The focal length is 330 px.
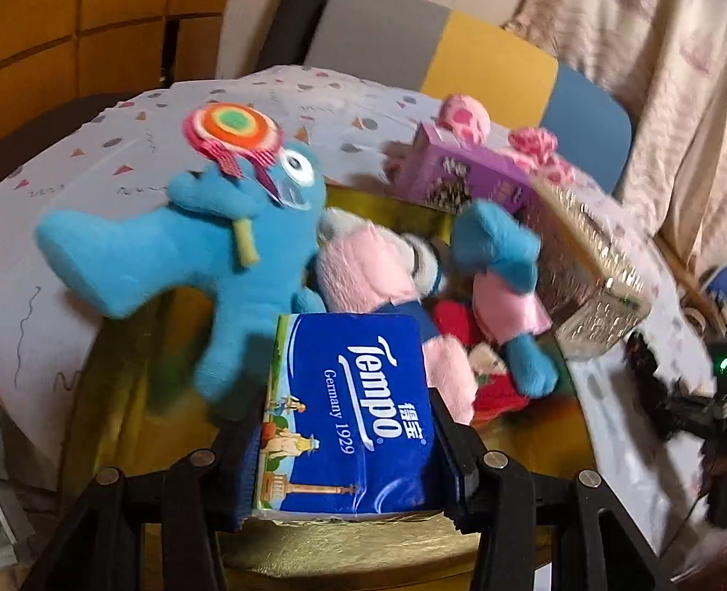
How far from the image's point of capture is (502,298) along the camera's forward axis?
22.7 cm

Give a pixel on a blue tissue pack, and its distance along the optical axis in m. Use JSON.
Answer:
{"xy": [350, 422], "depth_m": 0.090}

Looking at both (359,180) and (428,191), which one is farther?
(359,180)

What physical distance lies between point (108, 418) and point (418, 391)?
0.150 m

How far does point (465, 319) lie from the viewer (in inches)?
9.49

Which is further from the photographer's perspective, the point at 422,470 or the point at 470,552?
the point at 470,552

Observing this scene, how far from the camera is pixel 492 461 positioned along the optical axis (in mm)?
74

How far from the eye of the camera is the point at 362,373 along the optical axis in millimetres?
102

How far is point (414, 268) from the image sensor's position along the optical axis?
24.8 centimetres

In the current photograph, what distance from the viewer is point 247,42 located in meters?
1.067

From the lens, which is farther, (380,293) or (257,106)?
(257,106)

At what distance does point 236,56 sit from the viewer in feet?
3.652

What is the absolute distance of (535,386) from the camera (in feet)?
0.629

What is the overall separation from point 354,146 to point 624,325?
41.6 cm

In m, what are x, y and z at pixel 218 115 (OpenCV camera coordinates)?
(-0.085, -0.109, 0.165)

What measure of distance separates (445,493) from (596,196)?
0.889 metres

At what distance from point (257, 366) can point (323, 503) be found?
0.086 metres

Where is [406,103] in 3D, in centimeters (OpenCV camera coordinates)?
(10.7, -45.6, 69.2)
